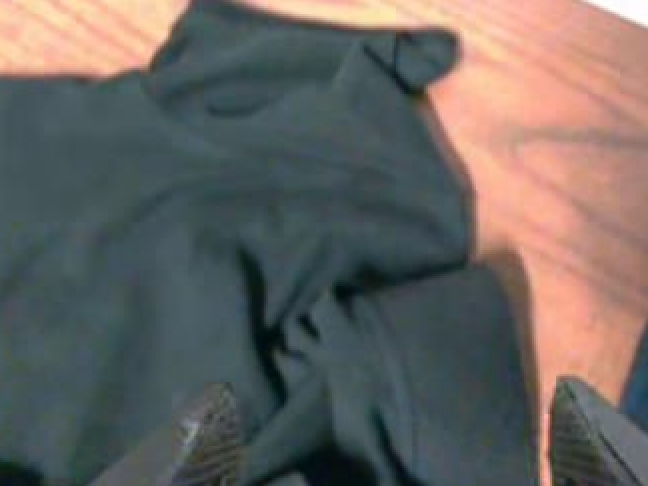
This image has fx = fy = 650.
Q: From this vantage point, how far off is the point at [13, 353]? Answer in centimetres. Tell me briefly.
A: That's 33.7 cm.
Q: quick check: the point at [101, 61] or the point at [637, 323] closer to cam? Tell me briefly.
A: The point at [637, 323] is closest.
Q: I want to know how far the point at [387, 117] is from the camera. Answer in centimetres. Tell me briefly.
A: About 34.8 cm from the camera.
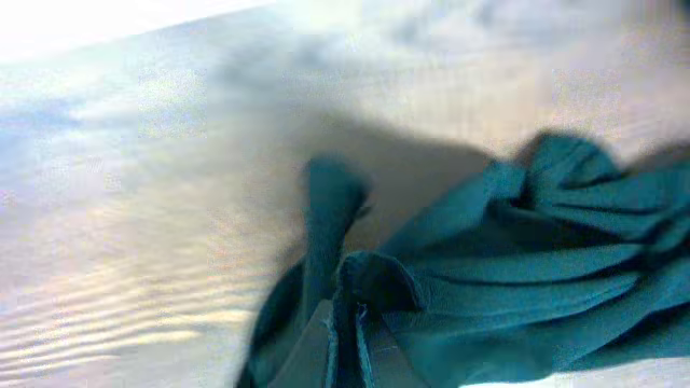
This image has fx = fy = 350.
Q: From this vantage point, how far off is the dark cloth @ [518, 281]? Answer in centimetres. Tell me briefly.
A: That's 28.6 cm.
Q: I want to know how far the point at [267, 316] is from the camera. Answer in centimetres. Tell me briefly.
A: About 30.8 cm from the camera.
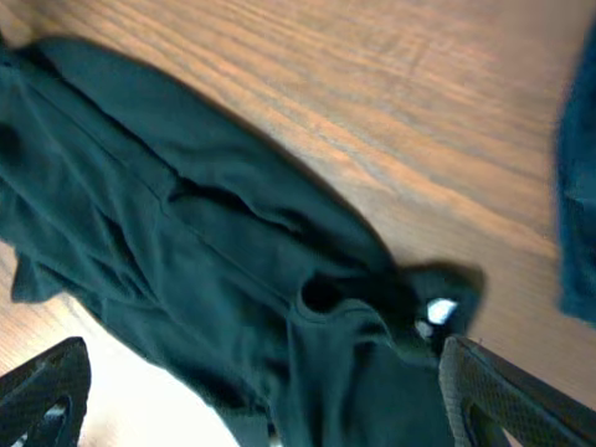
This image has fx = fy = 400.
Q: From this vantage point, how far off is the point at [501, 65]? Answer in centimetres. Tell me briefly.
A: That's 28.1 cm.
Q: I want to know how far the point at [250, 388] is from the camera. Answer in centimetres. Tell me briefly.
A: About 33.3 cm from the camera.
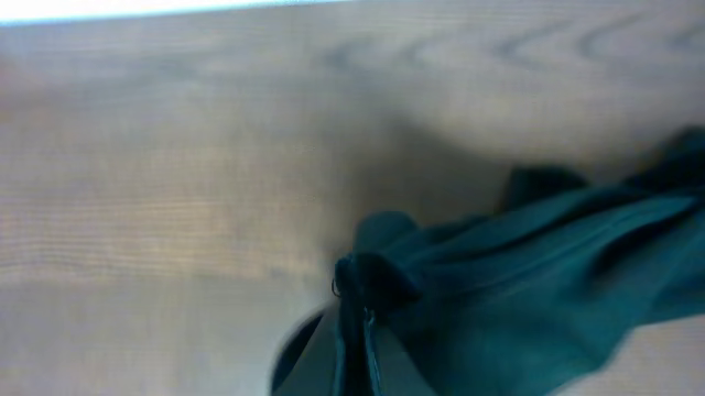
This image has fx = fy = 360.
Q: From this vantage point, how far off is the pinched dark cloth @ [484, 297]? Answer in centimetres. Tell me briefly.
A: That's 29.0 cm.
Q: I want to know how far the point at [617, 42] is from the camera. Answer in centimetres. Tell me briefly.
A: About 41.3 cm from the camera.
